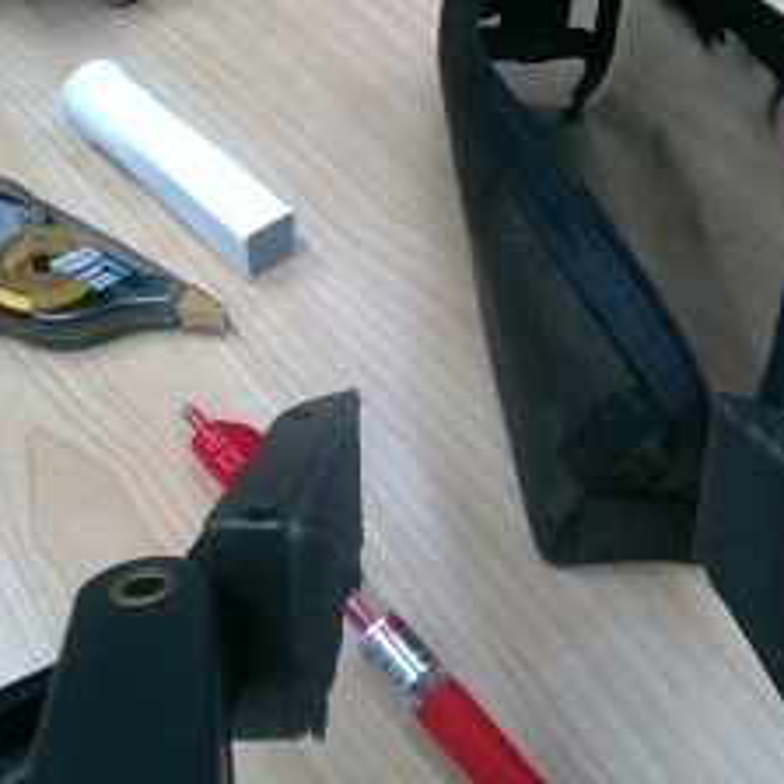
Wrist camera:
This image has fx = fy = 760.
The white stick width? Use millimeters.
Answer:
24 mm
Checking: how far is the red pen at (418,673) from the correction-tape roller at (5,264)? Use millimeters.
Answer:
156 mm
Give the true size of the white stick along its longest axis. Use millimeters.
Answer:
91 mm
